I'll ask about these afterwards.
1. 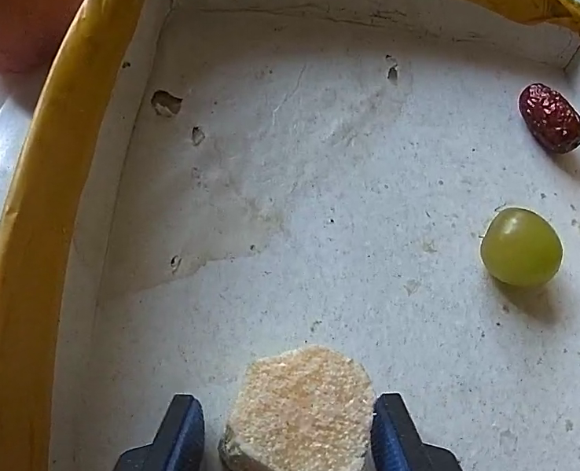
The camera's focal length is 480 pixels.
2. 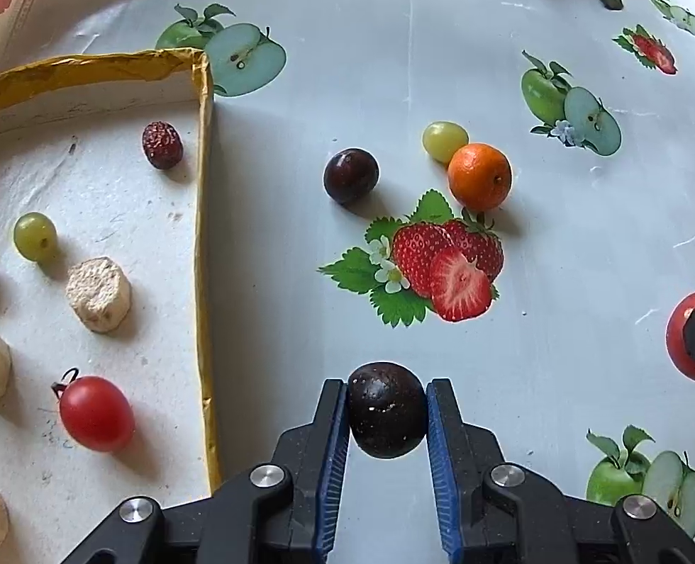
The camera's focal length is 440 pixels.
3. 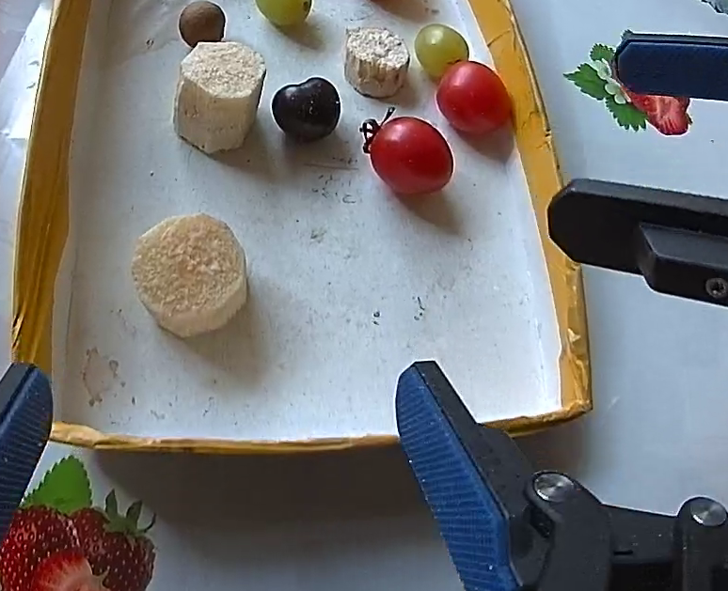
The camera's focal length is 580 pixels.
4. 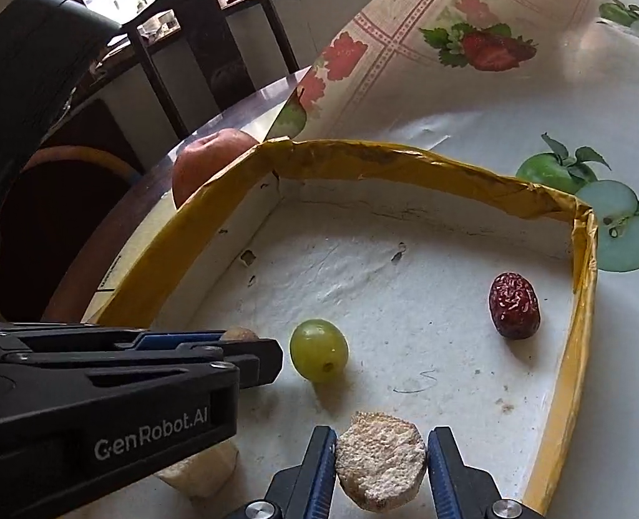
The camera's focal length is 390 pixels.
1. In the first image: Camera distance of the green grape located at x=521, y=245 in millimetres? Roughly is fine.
132 mm.
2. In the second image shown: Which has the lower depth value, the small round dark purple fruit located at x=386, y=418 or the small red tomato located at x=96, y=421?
The small round dark purple fruit.
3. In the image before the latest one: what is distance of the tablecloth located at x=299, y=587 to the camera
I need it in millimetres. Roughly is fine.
189 mm.
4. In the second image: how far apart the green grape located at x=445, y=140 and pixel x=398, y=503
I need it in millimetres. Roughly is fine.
187 mm.
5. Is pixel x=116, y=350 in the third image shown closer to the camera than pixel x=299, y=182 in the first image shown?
No.
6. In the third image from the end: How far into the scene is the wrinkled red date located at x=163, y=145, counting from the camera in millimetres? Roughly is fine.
202 mm.
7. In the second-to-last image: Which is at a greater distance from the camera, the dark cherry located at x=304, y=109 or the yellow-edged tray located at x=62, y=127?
The dark cherry.
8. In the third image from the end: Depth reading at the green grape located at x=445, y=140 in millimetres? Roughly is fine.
230 mm.
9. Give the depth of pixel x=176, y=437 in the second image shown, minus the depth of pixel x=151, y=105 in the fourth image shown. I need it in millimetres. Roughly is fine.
-839 mm.
